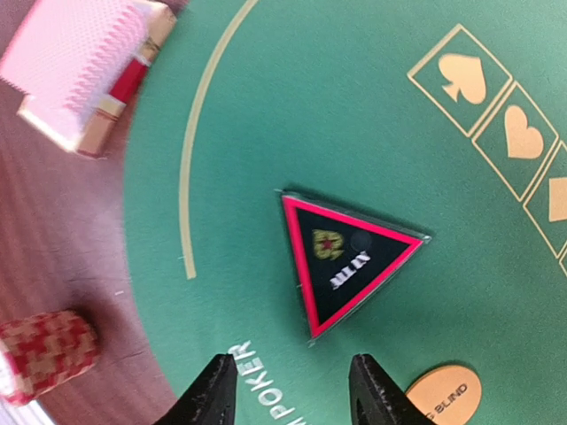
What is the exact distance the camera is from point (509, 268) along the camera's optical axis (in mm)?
124

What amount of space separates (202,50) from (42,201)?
0.134 metres

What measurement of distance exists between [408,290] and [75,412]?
0.749 feet

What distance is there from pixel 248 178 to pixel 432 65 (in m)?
0.110

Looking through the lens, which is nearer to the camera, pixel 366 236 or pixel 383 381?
pixel 383 381

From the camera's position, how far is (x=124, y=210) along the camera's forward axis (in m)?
0.138

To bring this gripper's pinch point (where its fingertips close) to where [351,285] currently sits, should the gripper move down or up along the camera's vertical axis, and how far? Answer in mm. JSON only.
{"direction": "up", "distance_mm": 22}

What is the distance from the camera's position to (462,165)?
0.127 m

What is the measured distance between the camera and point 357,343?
128 millimetres

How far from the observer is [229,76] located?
136 millimetres

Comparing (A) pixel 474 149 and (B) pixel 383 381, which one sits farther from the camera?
(A) pixel 474 149

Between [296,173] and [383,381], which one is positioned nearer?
[383,381]

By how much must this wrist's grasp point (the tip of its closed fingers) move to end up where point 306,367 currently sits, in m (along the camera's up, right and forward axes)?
(-0.020, 0.007, 0.037)

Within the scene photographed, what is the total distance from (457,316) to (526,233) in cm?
5.9

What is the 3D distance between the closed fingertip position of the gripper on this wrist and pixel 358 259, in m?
0.056

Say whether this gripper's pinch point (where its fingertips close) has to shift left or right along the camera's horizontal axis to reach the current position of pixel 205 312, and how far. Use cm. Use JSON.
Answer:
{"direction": "left", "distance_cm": 4.1}

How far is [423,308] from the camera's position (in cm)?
12.7

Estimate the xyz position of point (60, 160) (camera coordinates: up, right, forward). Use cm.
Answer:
(3.0, -13.7, 14.4)

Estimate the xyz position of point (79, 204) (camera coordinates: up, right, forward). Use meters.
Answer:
(0.003, -0.118, 0.142)

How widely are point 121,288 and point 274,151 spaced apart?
106mm

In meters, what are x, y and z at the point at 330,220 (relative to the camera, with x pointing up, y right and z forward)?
(-0.004, 0.018, 0.129)

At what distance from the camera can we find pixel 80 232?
14.1cm

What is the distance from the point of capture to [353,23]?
133mm

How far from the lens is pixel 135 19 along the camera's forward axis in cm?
11.2

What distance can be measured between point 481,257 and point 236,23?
0.569ft
